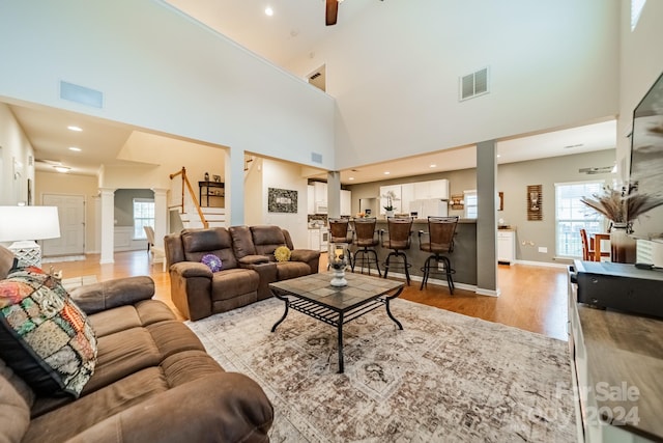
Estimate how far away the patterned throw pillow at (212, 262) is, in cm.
318.9
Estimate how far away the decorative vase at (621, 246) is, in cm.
178.1
